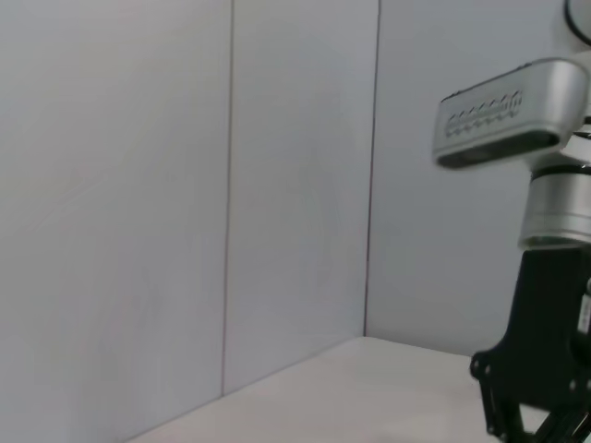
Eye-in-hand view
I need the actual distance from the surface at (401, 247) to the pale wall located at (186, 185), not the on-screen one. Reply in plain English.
In the real scene, the surface at (401, 247) and the pale wall located at (186, 185) are separated by 47.6 centimetres, point to point.
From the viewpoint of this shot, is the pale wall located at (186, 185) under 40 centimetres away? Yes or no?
no
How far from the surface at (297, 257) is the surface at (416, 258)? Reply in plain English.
Going straight from the surface at (416, 258) to the surface at (297, 257) covers 25.2 centimetres.
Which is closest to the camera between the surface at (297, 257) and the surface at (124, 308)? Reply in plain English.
Of the surface at (297, 257) and the surface at (124, 308), nearest the camera position is the surface at (124, 308).
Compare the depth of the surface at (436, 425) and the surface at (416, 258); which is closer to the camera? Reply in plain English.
In the comparison between the surface at (436, 425) and the surface at (416, 258), the closer to the camera is the surface at (436, 425).
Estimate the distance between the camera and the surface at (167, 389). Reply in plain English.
Along the camera's viewing axis, the surface at (167, 389) is 59.3 centimetres out.
